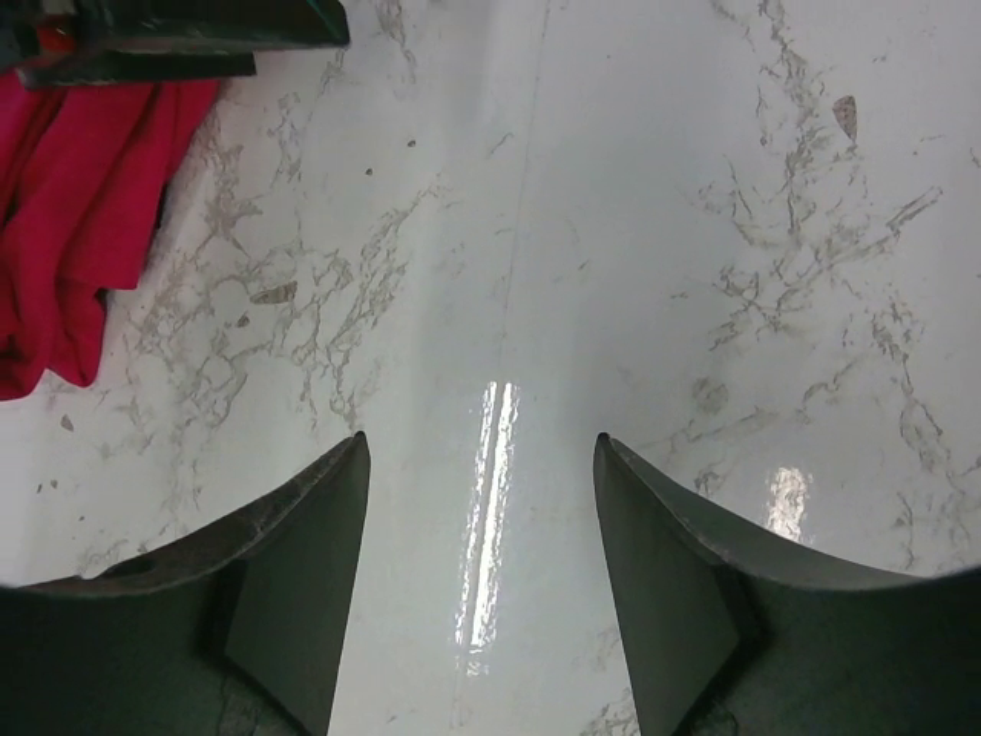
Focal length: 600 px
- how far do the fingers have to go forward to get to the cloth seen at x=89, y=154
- Close to 15.6 centimetres.
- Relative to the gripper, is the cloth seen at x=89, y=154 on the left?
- yep
